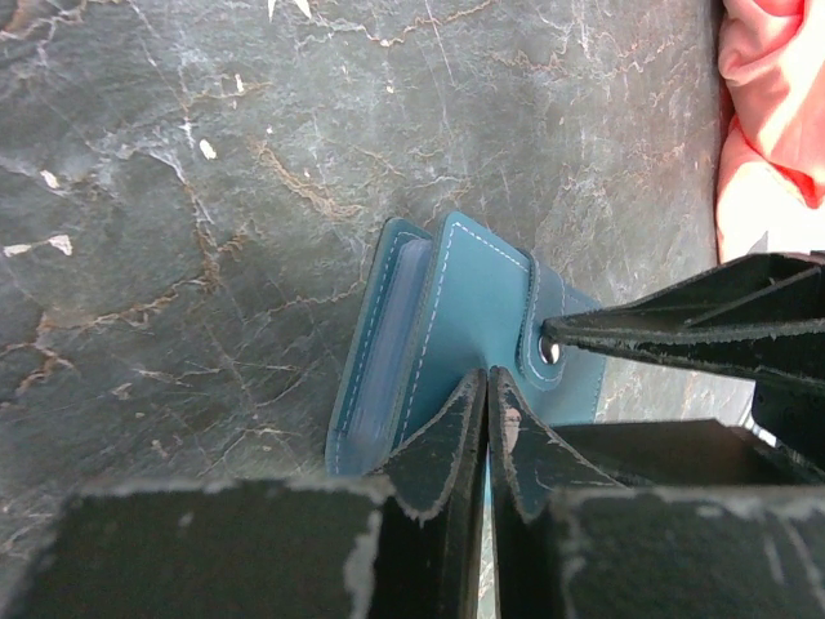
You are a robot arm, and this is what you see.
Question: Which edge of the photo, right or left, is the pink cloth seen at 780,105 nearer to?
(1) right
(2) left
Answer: 1

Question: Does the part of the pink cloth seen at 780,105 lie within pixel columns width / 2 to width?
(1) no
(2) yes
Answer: 2

